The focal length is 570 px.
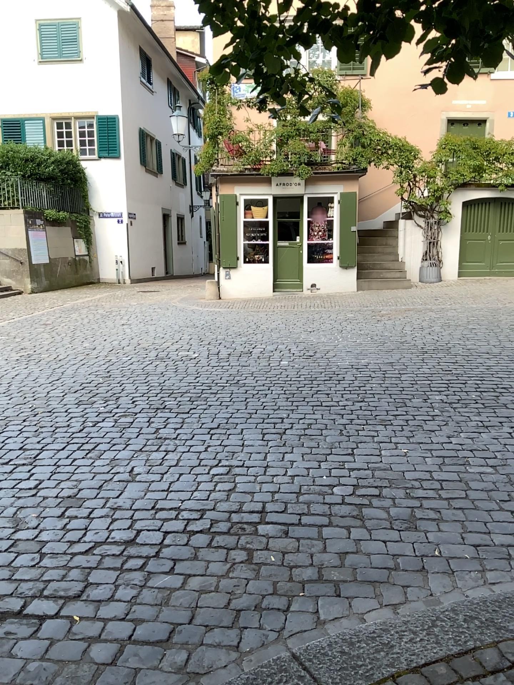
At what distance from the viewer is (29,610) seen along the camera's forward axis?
8.05 ft

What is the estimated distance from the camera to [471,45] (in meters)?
2.68

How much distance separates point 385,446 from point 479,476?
72 centimetres

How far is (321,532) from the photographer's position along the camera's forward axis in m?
3.06

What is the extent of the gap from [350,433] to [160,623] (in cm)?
243

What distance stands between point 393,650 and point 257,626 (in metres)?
0.57

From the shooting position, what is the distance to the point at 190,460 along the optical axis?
403 cm

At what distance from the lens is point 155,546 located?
2.94m

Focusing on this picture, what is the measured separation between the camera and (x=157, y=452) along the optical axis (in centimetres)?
420

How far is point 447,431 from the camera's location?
174 inches

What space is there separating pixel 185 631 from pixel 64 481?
5.77 ft

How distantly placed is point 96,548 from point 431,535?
1.74 m

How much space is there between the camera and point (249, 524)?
10.3 feet

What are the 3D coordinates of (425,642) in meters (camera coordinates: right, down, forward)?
(0.61, 1.10, 2.07)

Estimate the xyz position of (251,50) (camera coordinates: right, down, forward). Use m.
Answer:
(-0.03, -1.47, 2.89)

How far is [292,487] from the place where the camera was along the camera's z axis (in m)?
3.59

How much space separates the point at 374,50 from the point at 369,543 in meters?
2.45

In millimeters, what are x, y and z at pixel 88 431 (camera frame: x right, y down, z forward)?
(-1400, 745, 4691)
